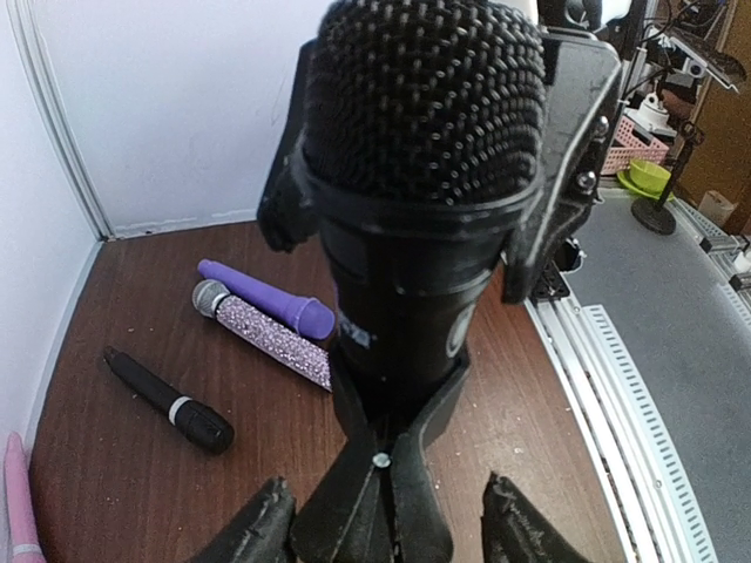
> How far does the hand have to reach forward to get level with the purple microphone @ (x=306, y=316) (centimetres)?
About 35.2 centimetres, forward only.
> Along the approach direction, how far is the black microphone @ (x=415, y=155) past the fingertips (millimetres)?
15 millimetres or so.
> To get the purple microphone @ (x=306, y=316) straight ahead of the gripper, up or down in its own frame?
It's down in the gripper's frame.
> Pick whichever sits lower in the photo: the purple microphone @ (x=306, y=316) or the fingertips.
The fingertips are lower in the photo.
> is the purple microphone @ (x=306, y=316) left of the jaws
Yes.
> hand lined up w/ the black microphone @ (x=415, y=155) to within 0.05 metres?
No.
